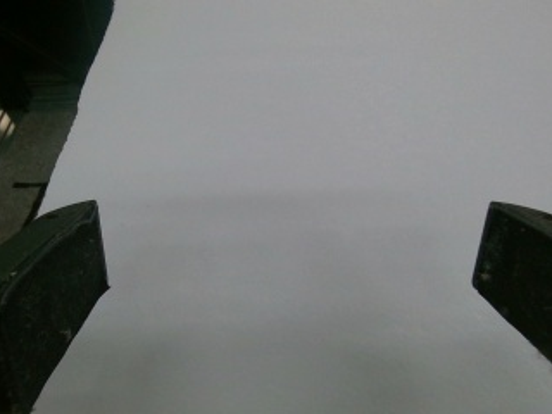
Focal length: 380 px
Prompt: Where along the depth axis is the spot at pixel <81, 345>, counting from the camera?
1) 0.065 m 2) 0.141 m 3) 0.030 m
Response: 2

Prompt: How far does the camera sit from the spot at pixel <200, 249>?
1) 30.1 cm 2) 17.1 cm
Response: 2

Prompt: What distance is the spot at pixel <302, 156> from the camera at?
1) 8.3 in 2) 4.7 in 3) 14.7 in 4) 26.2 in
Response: 1

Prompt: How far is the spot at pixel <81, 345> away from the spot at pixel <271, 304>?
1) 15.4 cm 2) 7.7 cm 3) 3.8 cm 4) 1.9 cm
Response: 2

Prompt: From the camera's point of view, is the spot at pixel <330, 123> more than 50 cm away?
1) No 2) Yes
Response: 1

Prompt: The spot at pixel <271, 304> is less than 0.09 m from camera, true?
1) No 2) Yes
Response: 1

